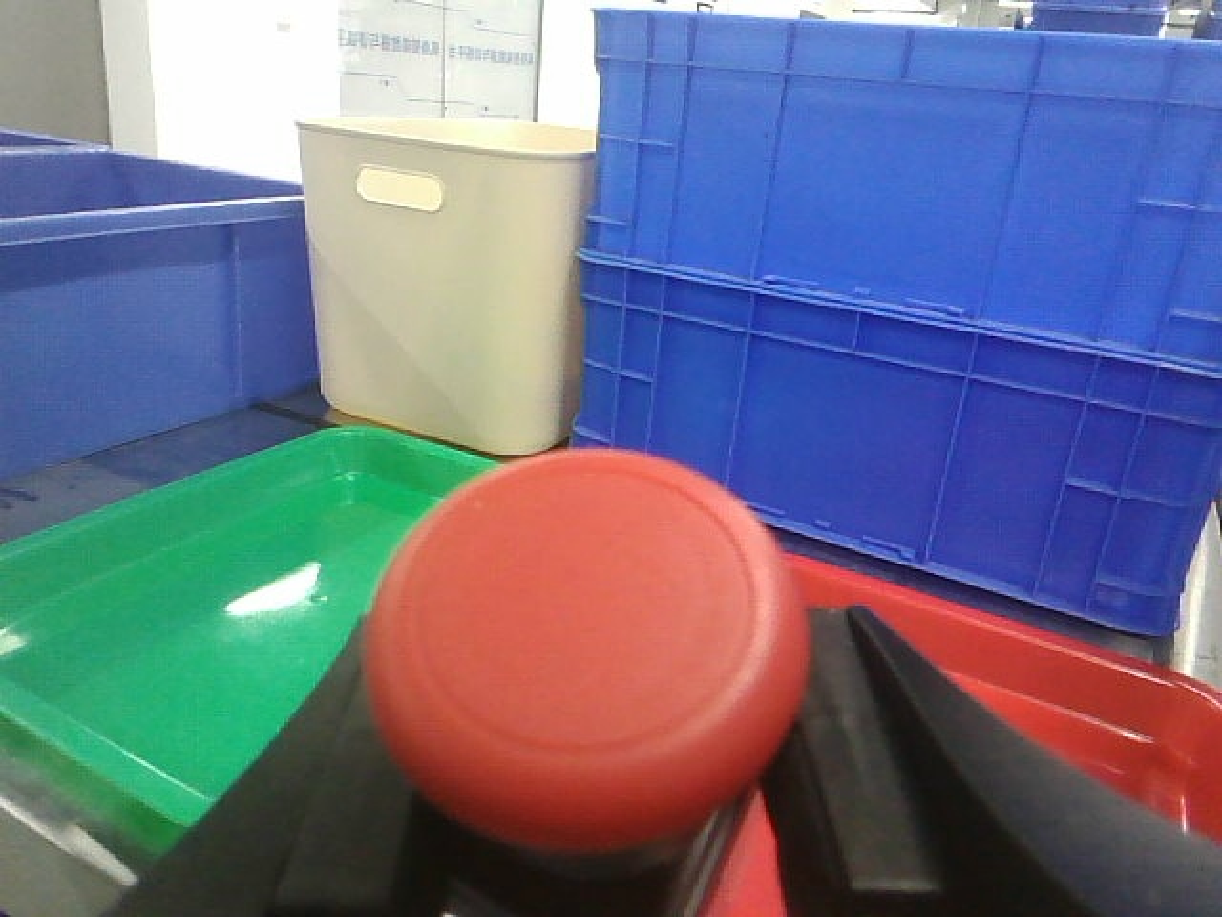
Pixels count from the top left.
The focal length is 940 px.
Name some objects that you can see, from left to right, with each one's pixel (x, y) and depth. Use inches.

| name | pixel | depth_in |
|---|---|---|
| blue plastic crate | [10, 140] | 39.1 |
| blue plastic crate | [140, 297] | 26.6 |
| green tray | [153, 642] | 18.6 |
| beige plastic bin | [443, 266] | 27.1 |
| blue plastic crate | [1053, 186] | 20.5 |
| blue plastic crate | [1077, 480] | 21.6 |
| red tray | [1152, 732] | 18.2 |

